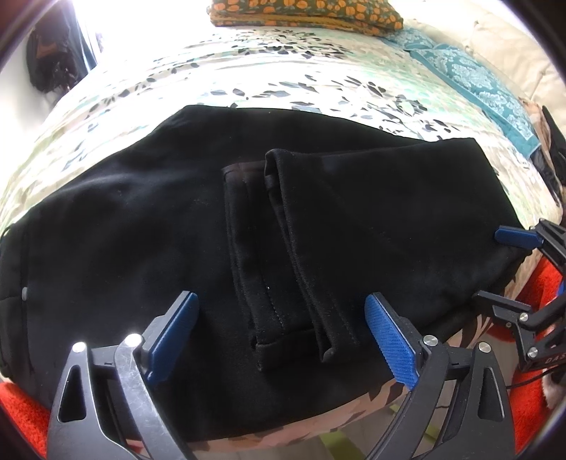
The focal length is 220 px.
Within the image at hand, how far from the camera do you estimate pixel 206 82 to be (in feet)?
0.880

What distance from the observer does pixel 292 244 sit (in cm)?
10.8

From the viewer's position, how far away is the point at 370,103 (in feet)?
0.865

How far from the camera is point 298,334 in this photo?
3.69 inches

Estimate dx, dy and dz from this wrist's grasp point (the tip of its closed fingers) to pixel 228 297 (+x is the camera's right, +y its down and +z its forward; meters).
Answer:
(-0.027, -0.002, -0.021)

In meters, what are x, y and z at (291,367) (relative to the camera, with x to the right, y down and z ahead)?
(0.006, 0.066, 0.094)

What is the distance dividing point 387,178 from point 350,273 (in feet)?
0.271

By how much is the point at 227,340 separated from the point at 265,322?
0.023 m

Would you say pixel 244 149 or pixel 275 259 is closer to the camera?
pixel 275 259

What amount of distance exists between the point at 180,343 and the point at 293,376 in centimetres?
5.6

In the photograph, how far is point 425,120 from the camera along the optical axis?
10.25 inches

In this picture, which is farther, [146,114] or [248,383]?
[146,114]

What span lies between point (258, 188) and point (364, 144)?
108mm

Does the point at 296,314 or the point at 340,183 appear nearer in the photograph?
the point at 296,314

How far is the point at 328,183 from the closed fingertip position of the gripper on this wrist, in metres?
0.073

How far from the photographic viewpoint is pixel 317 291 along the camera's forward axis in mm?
100

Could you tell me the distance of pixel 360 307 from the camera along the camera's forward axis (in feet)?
0.341

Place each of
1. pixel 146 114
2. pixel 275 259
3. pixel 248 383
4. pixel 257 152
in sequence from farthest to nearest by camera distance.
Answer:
pixel 146 114 → pixel 257 152 → pixel 275 259 → pixel 248 383

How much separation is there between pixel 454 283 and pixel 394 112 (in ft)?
0.870

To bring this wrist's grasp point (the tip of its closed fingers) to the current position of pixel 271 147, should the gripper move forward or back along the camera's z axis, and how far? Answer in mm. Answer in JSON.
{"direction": "forward", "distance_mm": 27}

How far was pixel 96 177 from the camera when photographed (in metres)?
0.132

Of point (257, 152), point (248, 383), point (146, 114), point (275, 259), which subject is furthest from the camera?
point (146, 114)

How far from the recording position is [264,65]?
31.6 cm

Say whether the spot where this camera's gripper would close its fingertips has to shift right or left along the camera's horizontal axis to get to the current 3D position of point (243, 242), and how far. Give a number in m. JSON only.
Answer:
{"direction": "left", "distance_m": 0.020}

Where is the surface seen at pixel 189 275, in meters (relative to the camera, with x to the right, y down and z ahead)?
(-0.050, 0.023, 0.112)

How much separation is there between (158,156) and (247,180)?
85 mm

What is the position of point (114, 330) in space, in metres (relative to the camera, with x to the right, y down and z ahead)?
(-0.095, 0.055, 0.090)
